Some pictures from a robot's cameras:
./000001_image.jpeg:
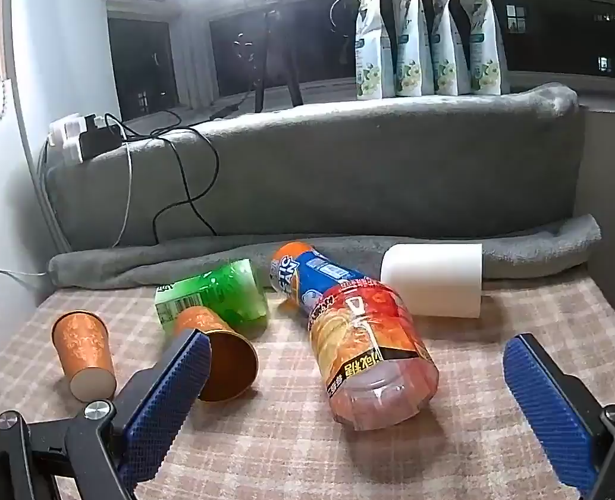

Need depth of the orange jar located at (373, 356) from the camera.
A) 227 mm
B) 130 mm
A
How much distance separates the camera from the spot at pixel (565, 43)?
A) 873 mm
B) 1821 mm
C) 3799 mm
A
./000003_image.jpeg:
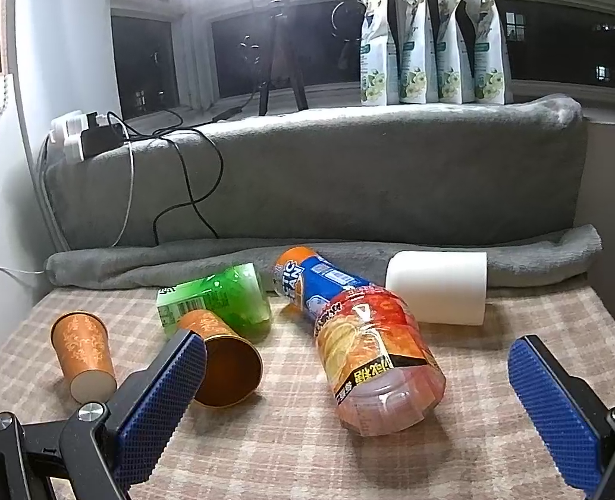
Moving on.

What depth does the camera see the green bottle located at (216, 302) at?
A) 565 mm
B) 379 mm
B
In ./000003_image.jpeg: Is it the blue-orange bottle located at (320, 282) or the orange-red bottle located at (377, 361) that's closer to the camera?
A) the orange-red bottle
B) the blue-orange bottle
A
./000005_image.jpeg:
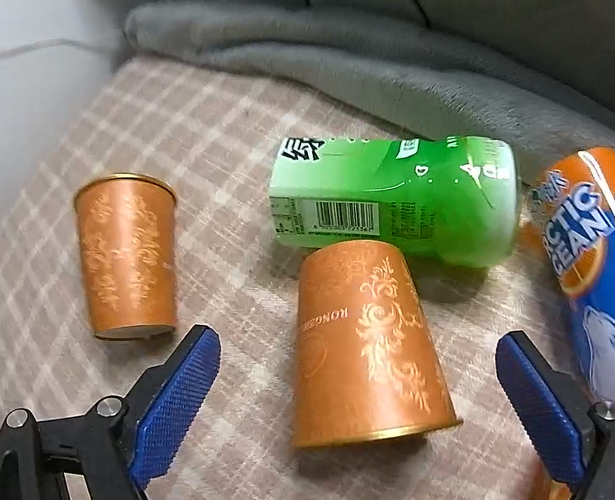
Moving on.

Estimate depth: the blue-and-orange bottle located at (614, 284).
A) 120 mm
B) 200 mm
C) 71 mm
A
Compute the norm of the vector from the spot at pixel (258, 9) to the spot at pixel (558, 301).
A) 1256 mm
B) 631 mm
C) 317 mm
C
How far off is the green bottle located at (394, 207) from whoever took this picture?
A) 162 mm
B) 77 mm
A
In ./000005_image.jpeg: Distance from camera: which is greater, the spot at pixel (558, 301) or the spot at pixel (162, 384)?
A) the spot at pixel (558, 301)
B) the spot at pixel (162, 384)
A
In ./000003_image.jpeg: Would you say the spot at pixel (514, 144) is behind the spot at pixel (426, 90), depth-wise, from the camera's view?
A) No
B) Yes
A
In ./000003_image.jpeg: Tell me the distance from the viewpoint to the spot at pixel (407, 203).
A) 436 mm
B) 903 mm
A
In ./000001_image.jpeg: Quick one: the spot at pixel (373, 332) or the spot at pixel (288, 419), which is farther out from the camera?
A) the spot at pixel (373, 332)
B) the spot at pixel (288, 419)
B
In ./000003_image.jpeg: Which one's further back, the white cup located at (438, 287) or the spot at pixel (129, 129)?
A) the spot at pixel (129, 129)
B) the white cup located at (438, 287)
A
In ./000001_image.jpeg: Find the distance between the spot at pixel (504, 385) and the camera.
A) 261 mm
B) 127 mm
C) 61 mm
A
